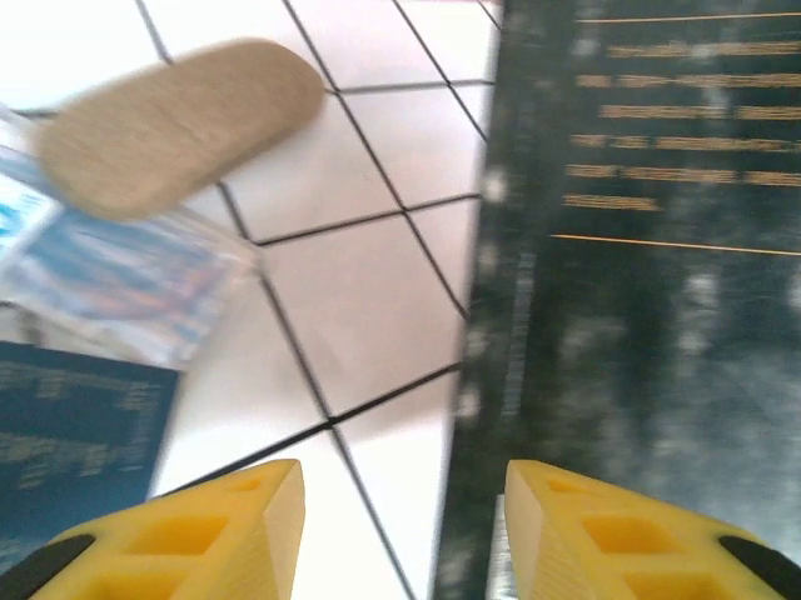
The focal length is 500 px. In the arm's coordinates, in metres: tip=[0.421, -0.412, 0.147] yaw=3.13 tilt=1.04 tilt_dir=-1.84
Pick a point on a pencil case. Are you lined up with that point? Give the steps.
Pencil case: pixel (183, 125)
Spot straight below the gripper: (273, 539)
Offset right in the image ~ -0.071 m
Offset up in the image ~ 0.167 m
Image right, in the arm's axes = (cos(yaw), sin(yaw)) = (cos(3.13), sin(3.13)) = (-1.000, 0.012)
Image up, in the arm's axes = (-sin(yaw), cos(yaw)) = (-0.012, -1.000)
Move = offset right * image right + offset up * image up = -0.071 * (-1.000, 0.012) + 0.167 * (-0.012, -1.000) = (0.069, -0.168) m
New position = tip + move = (0.421, -0.412) + (0.069, -0.168) = (0.490, -0.580) m
Distance to move = sqrt(0.069**2 + (-0.168)**2) = 0.182 m
Lined up (within 0.02 m)? 0.182 >= 0.02, so no
